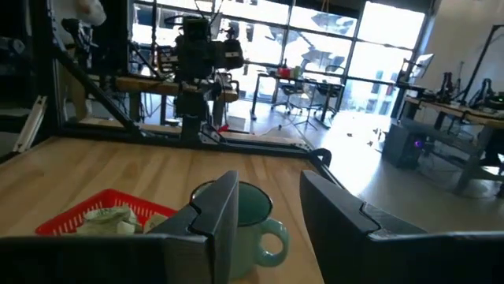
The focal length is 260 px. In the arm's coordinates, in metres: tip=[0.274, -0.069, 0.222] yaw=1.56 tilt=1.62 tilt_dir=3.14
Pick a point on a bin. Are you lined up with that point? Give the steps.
Bin: pixel (75, 214)
Where the gripper would land, going straight down: below the picture
Offset right in the picture ≈ -0.224 m
Offset up in the picture ≈ 0.193 m
Picture right, in the arm's axes = (cos(yaw), sin(yaw)) = (cos(1.56), sin(1.56)) = (0.011, 1.000)
Picture up, in the arm's axes = (-sin(yaw), cos(yaw)) = (-1.000, 0.011)
Move = offset right × picture right + offset up × picture up = -0.224 × (0.011, 1.000) + 0.193 × (-1.000, 0.011) = (-0.195, -0.222) m
New position = tip + move = (0.274, -0.069) + (-0.195, -0.222) = (0.079, -0.291) m
Length of the move = √((-0.195)² + (-0.222)²) = 0.295 m
Lined up (within 0.02 m)? 0.295 ≥ 0.02, so no
